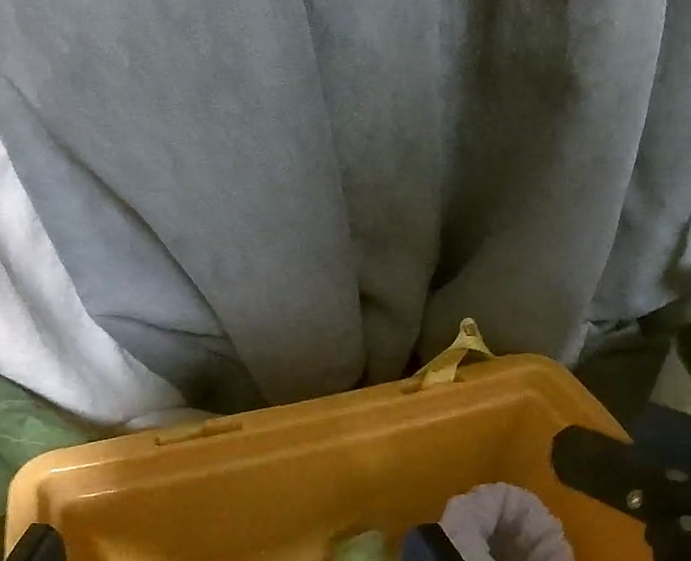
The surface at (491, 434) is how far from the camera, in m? approximately 0.286m
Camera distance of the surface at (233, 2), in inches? approximately 6.1in
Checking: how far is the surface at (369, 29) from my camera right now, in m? approximately 0.195m
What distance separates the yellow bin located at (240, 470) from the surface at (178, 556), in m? approximately 0.068m
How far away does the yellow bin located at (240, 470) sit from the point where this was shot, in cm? approximately 22.0cm
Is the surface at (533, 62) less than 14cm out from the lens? no
